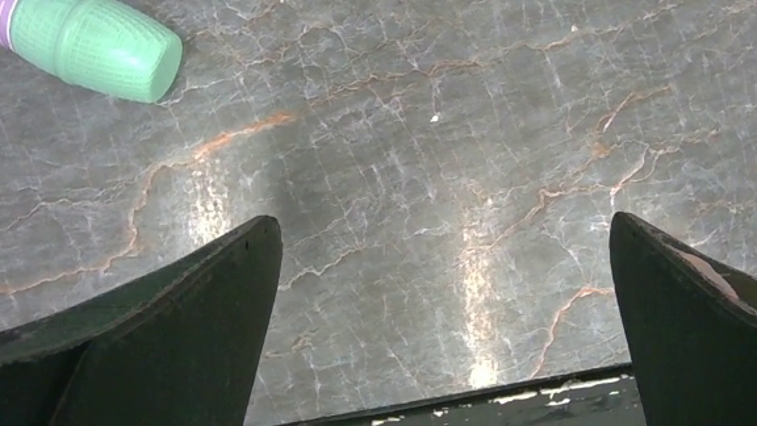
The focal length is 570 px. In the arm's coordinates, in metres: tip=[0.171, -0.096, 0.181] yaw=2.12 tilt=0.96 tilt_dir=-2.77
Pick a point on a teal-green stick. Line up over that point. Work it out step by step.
Teal-green stick: at (75, 33)
Spot straight below the gripper: (369, 207)
Error right in the picture ≈ -0.132 m
Error up in the picture ≈ 0.079 m
Picture right, in the arm's axes = (cos(yaw), sin(yaw)) = (cos(2.12), sin(2.12)) = (-0.522, 0.853)
Picture up, in the arm's axes = (-sin(yaw), cos(yaw)) = (-0.853, -0.522)
Move = error right × picture right + error up × picture up = -0.132 × (-0.522, 0.853) + 0.079 × (-0.853, -0.522) = (0.002, -0.154) m
Goal = tip + move = (0.171, -0.096) + (0.002, -0.154) = (0.173, -0.250) m
Distance to move = √(0.002² + (-0.154)²) = 0.154 m
Lined up before the move (within 0.02 m)? 0.154 ≥ 0.02, so no
